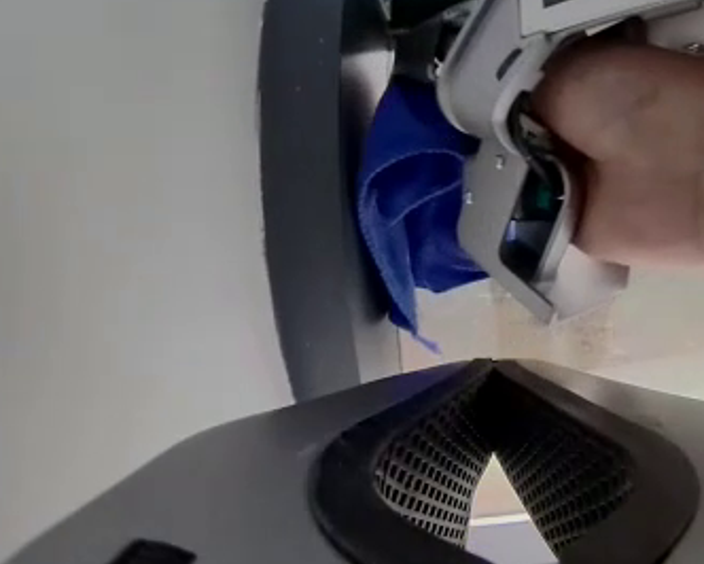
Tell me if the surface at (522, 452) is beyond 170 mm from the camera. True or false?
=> false
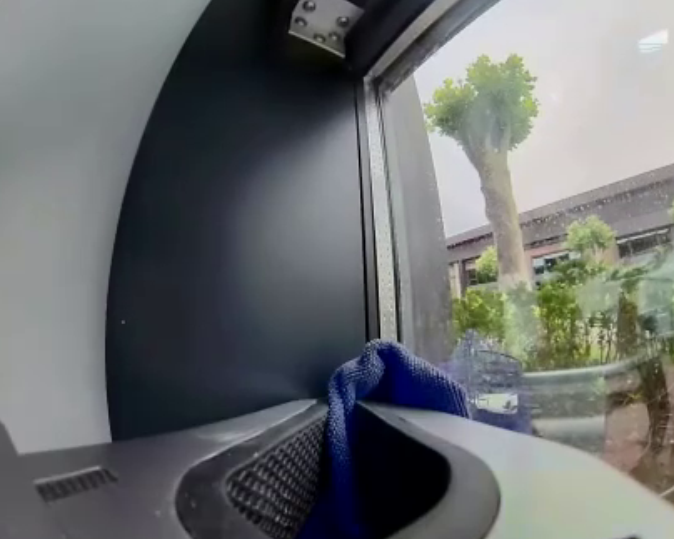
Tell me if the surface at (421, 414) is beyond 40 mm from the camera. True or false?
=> true
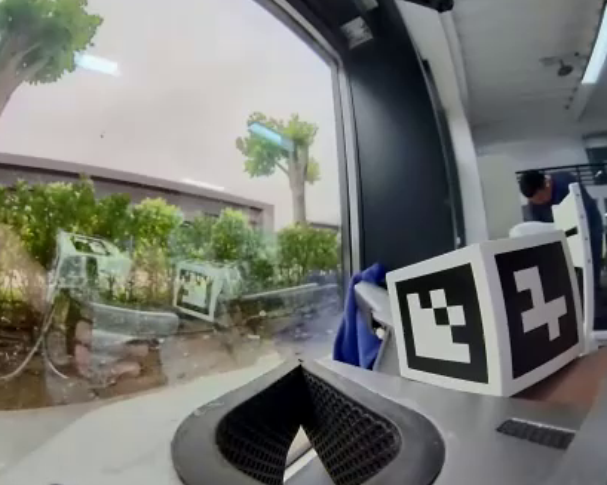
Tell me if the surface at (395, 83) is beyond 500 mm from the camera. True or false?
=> false
